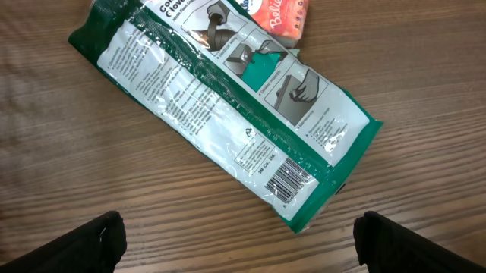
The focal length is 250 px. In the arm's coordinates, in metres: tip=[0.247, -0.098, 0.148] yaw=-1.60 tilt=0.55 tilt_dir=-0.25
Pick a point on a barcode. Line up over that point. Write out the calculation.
Barcode: pixel (287, 181)
Going straight down, the gripper lands at: (221, 181)
Gap right in the picture ≈ 0.060 m
Gap up in the picture ≈ 0.003 m
Picture right, in the arm's axes = (cos(yaw), sin(yaw)) = (cos(-1.60), sin(-1.60)) = (-0.029, -1.000)
Picture up, in the arm's axes = (-sin(yaw), cos(yaw)) = (1.000, -0.029)
Move = gap right · picture right + gap up · picture up = 0.060 · (-0.029, -1.000) + 0.003 · (1.000, -0.029) = (0.001, -0.060) m
New position = tip + move = (0.247, -0.098) + (0.001, -0.060) = (0.248, -0.158) m
Length of the move = √(0.001² + (-0.060)²) = 0.060 m
Lined up to begin with (within 0.02 m)? 0.060 ≥ 0.02, so no
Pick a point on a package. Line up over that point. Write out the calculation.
Package: pixel (282, 128)
Going straight down, the gripper lands at: (221, 181)
Gap right in the picture ≈ 0.053 m
Gap up in the picture ≈ 0.052 m
Picture right, in the arm's axes = (cos(yaw), sin(yaw)) = (cos(-1.60), sin(-1.60)) = (-0.029, -1.000)
Picture up, in the arm's axes = (-sin(yaw), cos(yaw)) = (1.000, -0.029)
Move = gap right · picture right + gap up · picture up = 0.053 · (-0.029, -1.000) + 0.052 · (1.000, -0.029) = (0.050, -0.055) m
New position = tip + move = (0.247, -0.098) + (0.050, -0.055) = (0.297, -0.153) m
Length of the move = √(0.050² + (-0.055)²) = 0.074 m
Lined up to begin with (within 0.02 m)? 0.074 ≥ 0.02, so no
